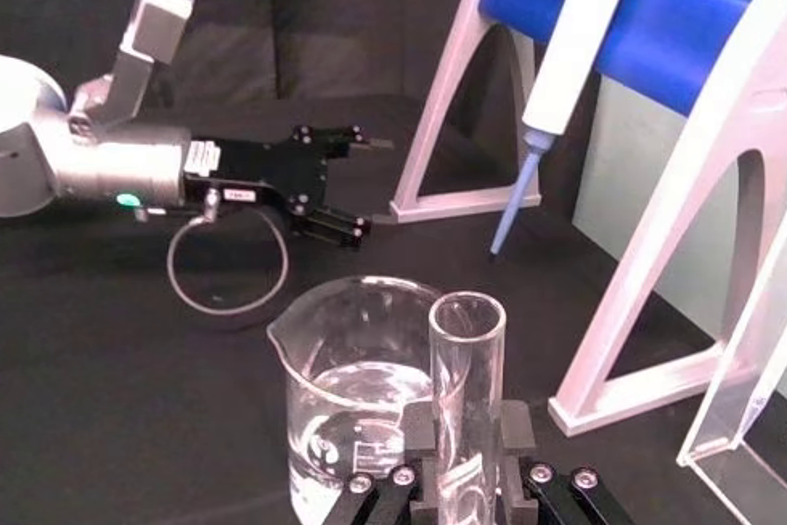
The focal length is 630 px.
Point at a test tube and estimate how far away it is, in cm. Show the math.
Pixel: (468, 321)
Edge pixels: (434, 420), (498, 420)
Size in pixels = 498 - 434 = 64 px
Actual size ≈ 1.4 cm
Distance = focal length × actual size / size in pixels = 630 × 1.4 / 64 = 13.8 cm
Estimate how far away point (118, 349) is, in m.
0.437
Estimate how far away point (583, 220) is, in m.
1.093
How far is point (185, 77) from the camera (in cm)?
81.4
